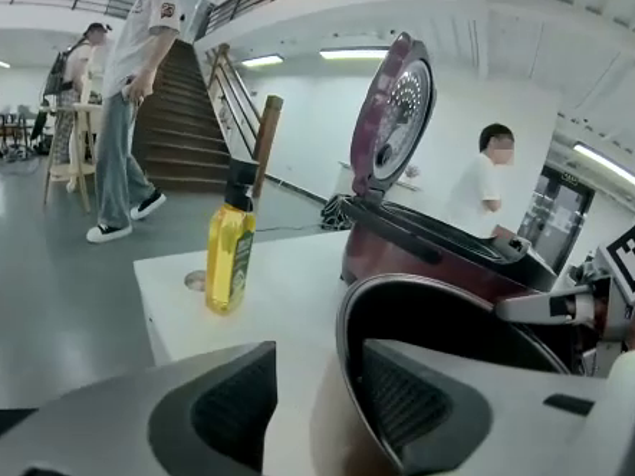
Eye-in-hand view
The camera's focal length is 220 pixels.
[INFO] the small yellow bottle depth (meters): 0.245
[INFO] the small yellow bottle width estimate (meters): 0.054
